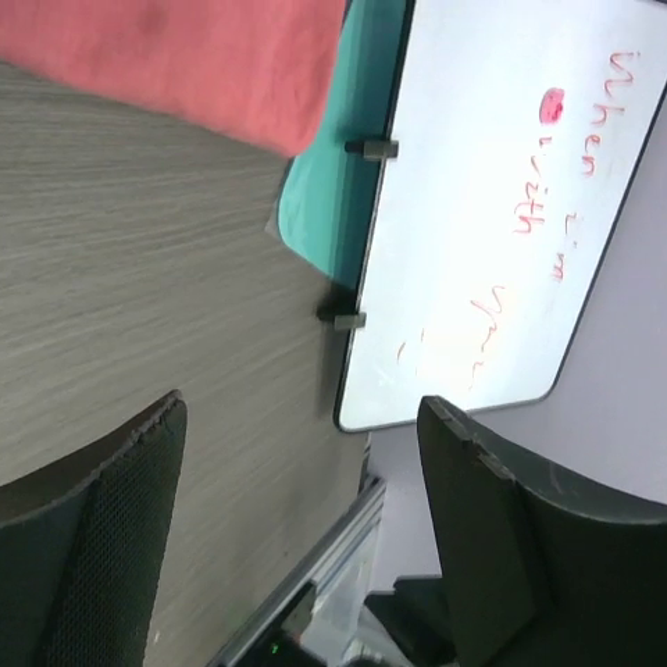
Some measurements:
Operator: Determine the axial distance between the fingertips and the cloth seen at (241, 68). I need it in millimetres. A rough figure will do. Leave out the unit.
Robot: 192
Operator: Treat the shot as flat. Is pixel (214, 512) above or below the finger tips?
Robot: below
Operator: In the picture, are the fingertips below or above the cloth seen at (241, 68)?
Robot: below
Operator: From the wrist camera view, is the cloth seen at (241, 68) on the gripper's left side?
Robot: yes
